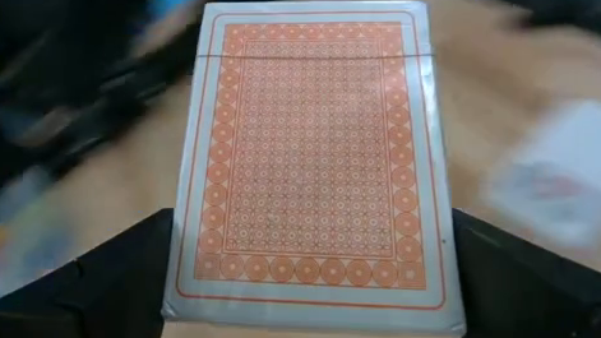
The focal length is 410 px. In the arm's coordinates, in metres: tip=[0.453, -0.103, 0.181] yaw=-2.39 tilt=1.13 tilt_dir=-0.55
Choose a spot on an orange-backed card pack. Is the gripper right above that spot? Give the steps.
Orange-backed card pack: pixel (309, 165)
Where the gripper would land: (308, 227)
Offset right in the image ≈ 0.008 m
Offset up in the image ≈ 0.006 m
Image right, in the arm's axes = (cos(yaw), sin(yaw)) = (cos(-2.39), sin(-2.39)) = (-0.731, -0.683)
Image up, in the arm's axes = (-sin(yaw), cos(yaw)) = (0.683, -0.731)
Move = offset right × image right + offset up × image up = 0.008 × (-0.731, -0.683) + 0.006 × (0.683, -0.731) = (-0.002, -0.010) m
Target = tip + move = (0.453, -0.103) + (-0.002, -0.010) = (0.451, -0.113) m
Length of the move = √((-0.002)² + (-0.010)²) = 0.010 m
Lined up (within 0.02 m)? 0.010 < 0.02, so yes
